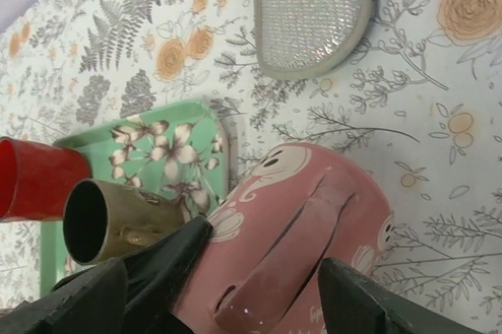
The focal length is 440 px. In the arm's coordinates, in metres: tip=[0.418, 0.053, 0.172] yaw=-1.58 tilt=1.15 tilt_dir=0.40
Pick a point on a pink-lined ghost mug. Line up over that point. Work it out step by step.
Pink-lined ghost mug: pixel (302, 213)
Spot straight below the gripper: (293, 266)
Offset right in the picture ≈ -0.001 m
Offset up in the picture ≈ 0.023 m
Picture right, in the arm's axes = (cos(yaw), sin(yaw)) = (cos(-1.58), sin(-1.58)) = (-0.009, -1.000)
Picture up, in the arm's axes = (-sin(yaw), cos(yaw)) = (1.000, -0.009)
Move = offset right × picture right + offset up × picture up = -0.001 × (-0.009, -1.000) + 0.023 × (1.000, -0.009) = (0.023, 0.001) m
Target = tip + move = (0.418, 0.053) + (0.023, 0.001) = (0.441, 0.054) m
Distance to move = √(0.023² + 0.001²) = 0.023 m
Lined up to begin with (within 0.02 m)? 0.023 ≥ 0.02, so no
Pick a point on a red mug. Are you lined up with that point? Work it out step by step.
Red mug: pixel (36, 172)
Spot straight below the gripper: (293, 266)
Offset right in the picture ≈ -0.334 m
Offset up in the picture ≈ 0.097 m
Picture right, in the arm's axes = (cos(yaw), sin(yaw)) = (cos(-1.58), sin(-1.58)) = (-0.009, -1.000)
Picture up, in the arm's axes = (-sin(yaw), cos(yaw)) = (1.000, -0.009)
Move = offset right × picture right + offset up × picture up = -0.334 × (-0.009, -1.000) + 0.097 × (1.000, -0.009) = (0.100, 0.333) m
Target = tip + move = (0.418, 0.053) + (0.100, 0.333) = (0.518, 0.386) m
Distance to move = √(0.100² + 0.333²) = 0.348 m
Lined up (within 0.02 m)? 0.348 ≥ 0.02, so no
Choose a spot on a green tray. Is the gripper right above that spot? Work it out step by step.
Green tray: pixel (159, 149)
Spot straight below the gripper: (293, 266)
Offset right in the picture ≈ -0.218 m
Offset up in the picture ≈ 0.111 m
Picture right, in the arm's axes = (cos(yaw), sin(yaw)) = (cos(-1.58), sin(-1.58)) = (-0.009, -1.000)
Picture up, in the arm's axes = (-sin(yaw), cos(yaw)) = (1.000, -0.009)
Move = offset right × picture right + offset up × picture up = -0.218 × (-0.009, -1.000) + 0.111 × (1.000, -0.009) = (0.113, 0.217) m
Target = tip + move = (0.418, 0.053) + (0.113, 0.217) = (0.531, 0.270) m
Distance to move = √(0.113² + 0.217²) = 0.245 m
Lined up (within 0.02 m)? 0.245 ≥ 0.02, so no
